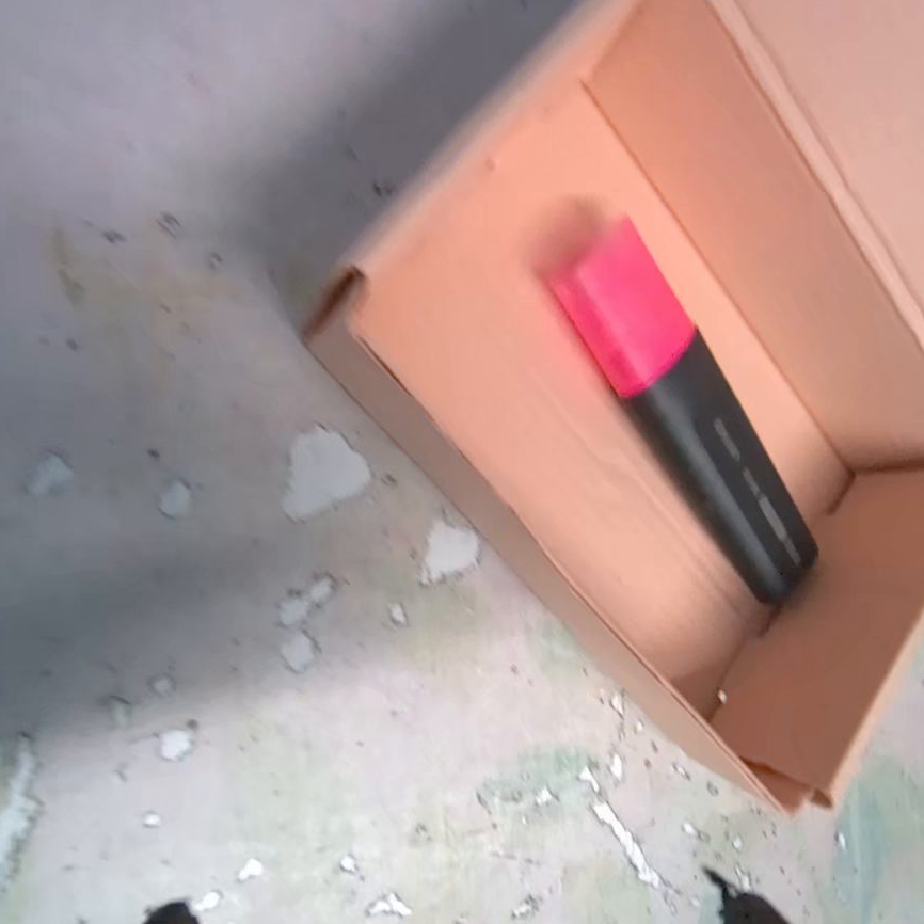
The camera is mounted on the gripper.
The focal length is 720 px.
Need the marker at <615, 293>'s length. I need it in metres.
I'd guess 0.106 metres.
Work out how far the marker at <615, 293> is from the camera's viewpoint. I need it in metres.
It's roughly 0.174 metres from the lens.
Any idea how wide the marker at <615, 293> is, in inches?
1.0 inches or so.
